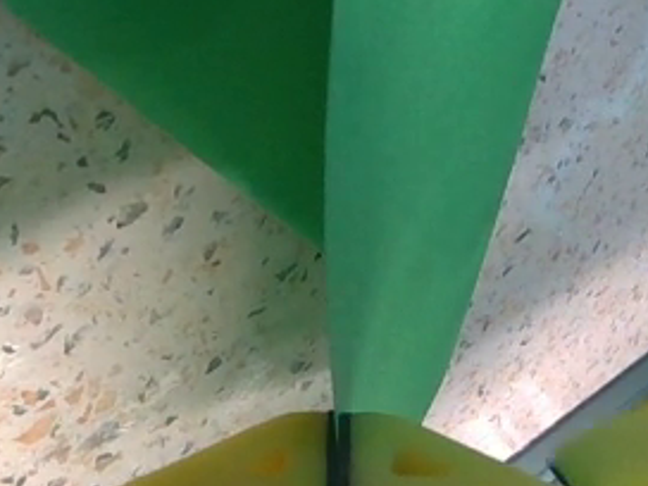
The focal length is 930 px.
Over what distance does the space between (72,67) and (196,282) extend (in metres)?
0.044

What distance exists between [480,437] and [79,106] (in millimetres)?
191

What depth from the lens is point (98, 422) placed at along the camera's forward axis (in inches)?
5.32

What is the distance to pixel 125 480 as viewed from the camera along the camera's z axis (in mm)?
148

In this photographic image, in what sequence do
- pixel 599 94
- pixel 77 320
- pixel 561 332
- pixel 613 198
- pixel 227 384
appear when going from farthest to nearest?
pixel 561 332 > pixel 613 198 > pixel 599 94 > pixel 227 384 > pixel 77 320

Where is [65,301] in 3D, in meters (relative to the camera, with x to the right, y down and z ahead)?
(-0.032, 0.007, 0.116)

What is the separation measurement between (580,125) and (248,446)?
0.452 ft

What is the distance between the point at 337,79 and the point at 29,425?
7.4 centimetres

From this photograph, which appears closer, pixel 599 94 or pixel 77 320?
pixel 77 320

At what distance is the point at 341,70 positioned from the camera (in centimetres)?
7.3

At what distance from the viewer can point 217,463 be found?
0.264 ft

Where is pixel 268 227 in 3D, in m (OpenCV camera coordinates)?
(-0.008, -0.003, 0.138)

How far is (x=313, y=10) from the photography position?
0.070m

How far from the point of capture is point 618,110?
0.211 meters

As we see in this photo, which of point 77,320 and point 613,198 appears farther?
point 613,198

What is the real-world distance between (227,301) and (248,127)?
6.5 centimetres

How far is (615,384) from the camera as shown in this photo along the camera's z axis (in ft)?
1.127

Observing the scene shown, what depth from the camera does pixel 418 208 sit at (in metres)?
0.096

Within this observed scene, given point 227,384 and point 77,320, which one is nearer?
point 77,320

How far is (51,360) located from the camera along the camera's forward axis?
12.0 centimetres

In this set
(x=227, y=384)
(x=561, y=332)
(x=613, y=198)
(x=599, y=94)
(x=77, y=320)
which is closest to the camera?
(x=77, y=320)

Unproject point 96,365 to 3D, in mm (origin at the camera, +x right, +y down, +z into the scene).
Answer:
(-31, 16, 128)
